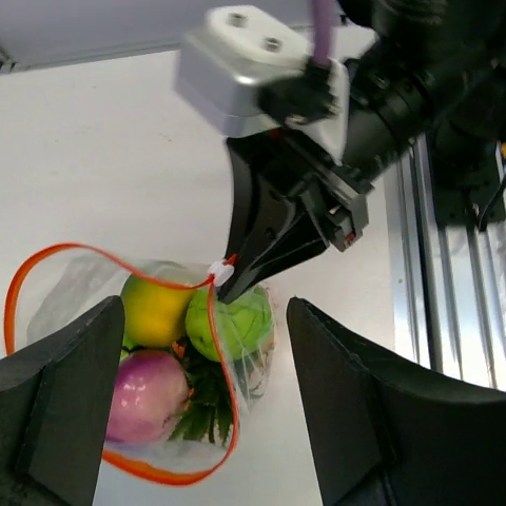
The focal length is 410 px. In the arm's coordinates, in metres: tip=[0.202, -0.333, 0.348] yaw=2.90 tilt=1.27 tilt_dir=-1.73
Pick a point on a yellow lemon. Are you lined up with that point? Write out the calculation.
Yellow lemon: at (155, 308)
Going straight down, the gripper lands at: (286, 388)
Error right in the picture ≈ -0.084 m
Error up in the picture ≈ 0.046 m
Picture right, in the arm's axes = (cos(yaw), sin(yaw)) = (cos(2.90), sin(2.90)) = (-0.971, 0.239)
Picture up, in the arm's axes = (-sin(yaw), cos(yaw)) = (-0.239, -0.971)
Move = error right * picture right + error up * picture up = -0.084 * (-0.971, 0.239) + 0.046 * (-0.239, -0.971) = (0.071, -0.065) m
New position = tip + move = (0.202, -0.333) + (0.071, -0.065) = (0.273, -0.398) m
Length of the move = sqrt(0.071^2 + (-0.065)^2) = 0.096 m
Lined up (within 0.02 m)? 0.096 >= 0.02, so no
